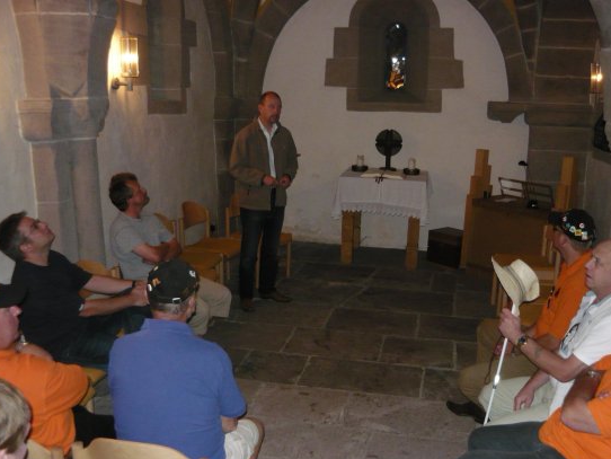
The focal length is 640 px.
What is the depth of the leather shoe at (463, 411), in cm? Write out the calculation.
Opposite edges: (445, 402), (485, 416)
Actual size parallel to the image plane ≈ 23.2 cm
Size in the image = √((485 - 445)² + (416 - 402)²) = 42 px
Depth = focal length × actual size / size in the image = 640 × 23.2 / 42 = 353.5 cm
